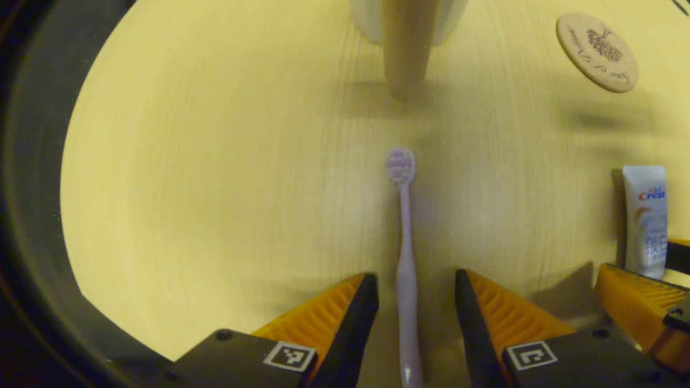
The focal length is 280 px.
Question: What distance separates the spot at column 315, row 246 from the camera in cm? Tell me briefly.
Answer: It's 14.5 centimetres away.

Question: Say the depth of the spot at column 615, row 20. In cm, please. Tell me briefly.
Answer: 10.5 centimetres, roughly.

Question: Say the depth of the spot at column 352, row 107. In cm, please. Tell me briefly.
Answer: I'd estimate 14.6 centimetres.

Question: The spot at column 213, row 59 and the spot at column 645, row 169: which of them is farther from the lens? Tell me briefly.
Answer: The spot at column 213, row 59 is more distant.

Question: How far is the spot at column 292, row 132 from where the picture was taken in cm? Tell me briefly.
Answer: Depth: 15.1 centimetres.

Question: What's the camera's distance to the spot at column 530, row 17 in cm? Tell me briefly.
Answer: Estimated at 12.7 centimetres.

